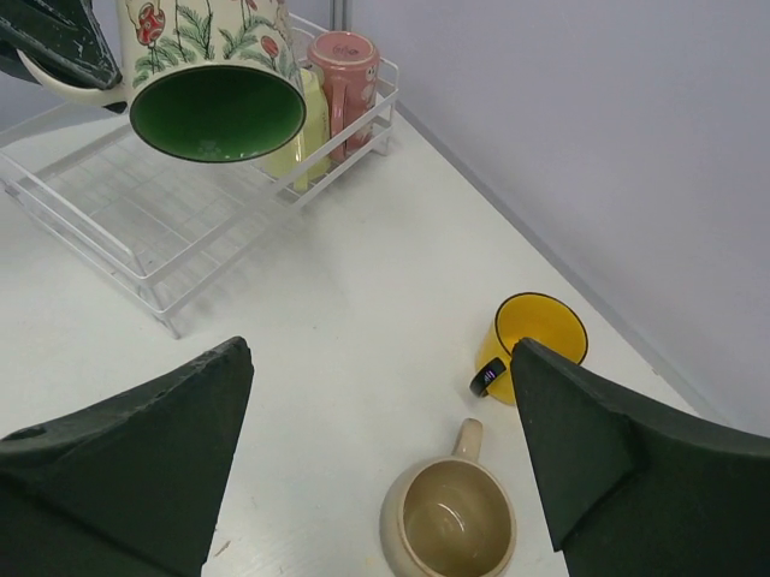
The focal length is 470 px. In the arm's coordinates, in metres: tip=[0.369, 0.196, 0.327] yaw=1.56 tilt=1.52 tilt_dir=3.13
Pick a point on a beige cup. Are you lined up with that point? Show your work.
Beige cup: pixel (448, 522)
Going straight down, the gripper lands at: (346, 527)
Offset right in the image ≈ 0.086 m
Offset up in the image ≈ 0.006 m
Image right, in the arm's axes = (cos(yaw), sin(yaw)) = (cos(1.56), sin(1.56)) = (0.011, 1.000)
Image up, in the arm's axes = (-sin(yaw), cos(yaw)) = (-1.000, 0.011)
Move = offset right × image right + offset up × image up = 0.086 × (0.011, 1.000) + 0.006 × (-1.000, 0.011) = (-0.005, 0.086) m
Goal = tip + move = (0.369, 0.196) + (-0.005, 0.086) = (0.364, 0.282) m
Length of the move = √((-0.005)² + 0.086²) = 0.086 m
Lined up (within 0.02 m)? 0.086 ≥ 0.02, so no
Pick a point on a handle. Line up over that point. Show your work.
Handle: pixel (466, 450)
Going straight down, the gripper lands at: (346, 527)
Offset right in the image ≈ 0.090 m
Offset up in the image ≈ 0.046 m
Image right, in the arm's axes = (cos(yaw), sin(yaw)) = (cos(1.56), sin(1.56)) = (0.011, 1.000)
Image up, in the arm's axes = (-sin(yaw), cos(yaw)) = (-1.000, 0.011)
Move = offset right × image right + offset up × image up = 0.090 × (0.011, 1.000) + 0.046 × (-1.000, 0.011) = (-0.045, 0.091) m
Goal = tip + move = (0.369, 0.196) + (-0.045, 0.091) = (0.324, 0.287) m
Length of the move = √((-0.045)² + 0.091²) = 0.102 m
Lined up before the move (within 0.02 m)? 0.102 ≥ 0.02, so no
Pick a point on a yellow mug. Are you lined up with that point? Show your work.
Yellow mug: pixel (533, 315)
Going straight down, the gripper lands at: (346, 527)
Offset right in the image ≈ 0.175 m
Offset up in the image ≈ 0.190 m
Image right, in the arm's axes = (cos(yaw), sin(yaw)) = (cos(1.56), sin(1.56)) = (0.011, 1.000)
Image up, in the arm's axes = (-sin(yaw), cos(yaw)) = (-1.000, 0.011)
Move = offset right × image right + offset up × image up = 0.175 × (0.011, 1.000) + 0.190 × (-1.000, 0.011) = (-0.188, 0.177) m
Goal = tip + move = (0.369, 0.196) + (-0.188, 0.177) = (0.181, 0.373) m
Length of the move = √((-0.188)² + 0.177²) = 0.258 m
Lined up (within 0.02 m)? 0.258 ≥ 0.02, so no
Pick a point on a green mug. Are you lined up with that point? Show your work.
Green mug: pixel (209, 87)
Going straight down, the gripper lands at: (346, 527)
Offset right in the image ≈ -0.114 m
Offset up in the image ≈ 0.221 m
Image right, in the arm's axes = (cos(yaw), sin(yaw)) = (cos(1.56), sin(1.56)) = (0.011, 1.000)
Image up, in the arm's axes = (-sin(yaw), cos(yaw)) = (-1.000, 0.011)
Move = offset right × image right + offset up × image up = -0.114 × (0.011, 1.000) + 0.221 × (-1.000, 0.011) = (-0.222, -0.112) m
Goal = tip + move = (0.369, 0.196) + (-0.222, -0.112) = (0.147, 0.084) m
Length of the move = √((-0.222)² + (-0.112)²) = 0.249 m
Lined up (within 0.02 m)? 0.249 ≥ 0.02, so no
